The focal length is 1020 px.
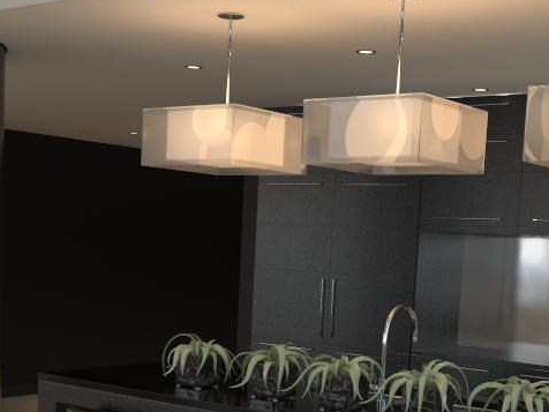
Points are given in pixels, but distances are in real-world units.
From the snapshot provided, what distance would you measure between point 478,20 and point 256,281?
361 centimetres

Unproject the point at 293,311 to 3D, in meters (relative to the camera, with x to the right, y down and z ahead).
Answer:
(0.14, 0.79, 7.65)

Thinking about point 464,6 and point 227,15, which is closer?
point 464,6

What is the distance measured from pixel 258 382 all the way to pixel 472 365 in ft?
9.43

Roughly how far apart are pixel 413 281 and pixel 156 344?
5798 mm

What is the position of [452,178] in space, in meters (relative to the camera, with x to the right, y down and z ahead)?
(1.19, -0.18, 6.92)

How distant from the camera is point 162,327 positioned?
12284mm

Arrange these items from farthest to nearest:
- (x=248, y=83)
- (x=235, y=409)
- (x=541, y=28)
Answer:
(x=248, y=83), (x=541, y=28), (x=235, y=409)

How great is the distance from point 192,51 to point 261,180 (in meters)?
2.25

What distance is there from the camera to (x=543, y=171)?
6554 mm

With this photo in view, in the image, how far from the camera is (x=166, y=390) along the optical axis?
4310 millimetres

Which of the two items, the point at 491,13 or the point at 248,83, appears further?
the point at 248,83

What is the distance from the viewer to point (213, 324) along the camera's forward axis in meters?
13.0

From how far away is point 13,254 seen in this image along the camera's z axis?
10526mm

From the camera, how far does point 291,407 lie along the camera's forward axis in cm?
400

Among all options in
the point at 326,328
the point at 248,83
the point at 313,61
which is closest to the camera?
the point at 313,61

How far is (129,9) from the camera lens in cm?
483

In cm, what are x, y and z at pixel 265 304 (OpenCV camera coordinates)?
(-7, 75, 781)

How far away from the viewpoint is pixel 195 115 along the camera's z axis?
4.57 m

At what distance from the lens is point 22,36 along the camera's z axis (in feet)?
18.3

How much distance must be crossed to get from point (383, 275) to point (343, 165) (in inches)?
113

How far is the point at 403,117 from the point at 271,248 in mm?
3958
